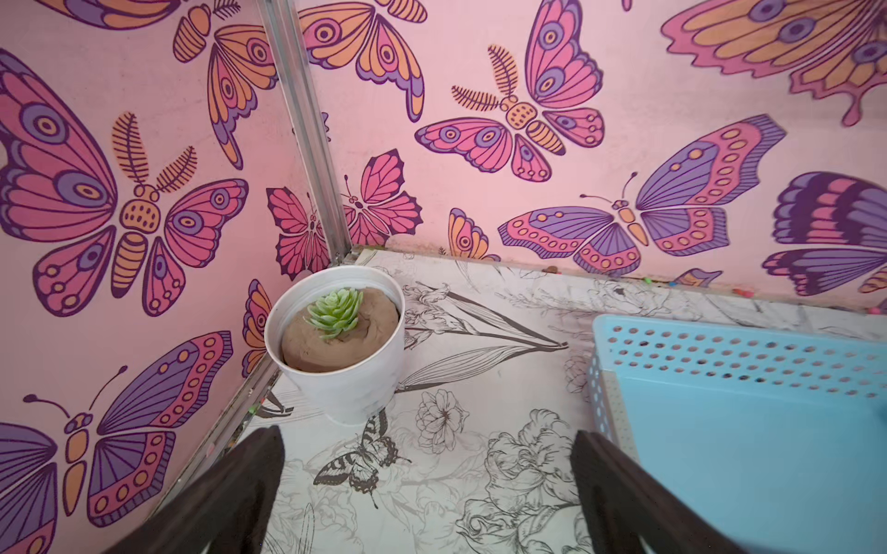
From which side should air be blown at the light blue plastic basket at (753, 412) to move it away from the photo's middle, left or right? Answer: left
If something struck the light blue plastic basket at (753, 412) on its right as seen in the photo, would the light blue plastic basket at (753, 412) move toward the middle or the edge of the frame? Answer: the middle
